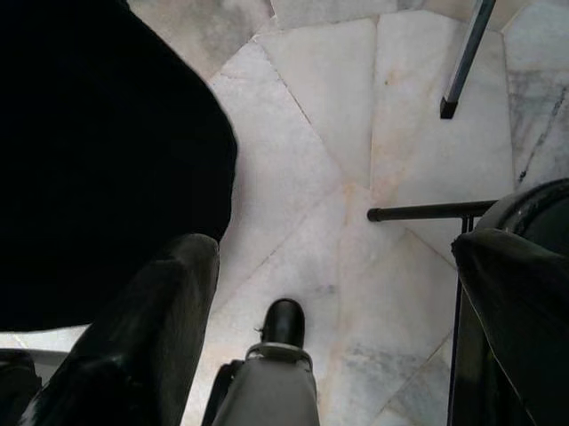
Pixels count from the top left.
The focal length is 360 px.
Which is further into the scene, the spot at pixel 213,248 or the spot at pixel 366,193?
1) the spot at pixel 213,248 2) the spot at pixel 366,193
Answer: 2
Can you tell me which is farther away, the spot at pixel 188,26 or the spot at pixel 509,287?
1) the spot at pixel 509,287 2) the spot at pixel 188,26
Answer: 2
How far is the spot at pixel 366,193 away from the spot at pixel 509,287?
1) 587 millimeters 2) 335 millimeters
Answer: 1
Depth to the spot at pixel 261,154, please.
1) 84 millimeters 2) 662 millimeters 3) 333 millimeters 4) 167 millimeters
Answer: 2
If you measured straight from the spot at pixel 261,154 to the spot at pixel 188,26 with a ruler, what would you get?
1) 168 millimeters 2) 291 millimeters
Answer: 2
the depth at the spot at pixel 504,143?
1) 1081 millimeters 2) 657 millimeters 3) 400 millimeters
Answer: 2
Say the depth of the spot at pixel 23,340.
1) 1055 millimeters 2) 636 millimeters 3) 384 millimeters 4) 231 millimeters
Answer: 2
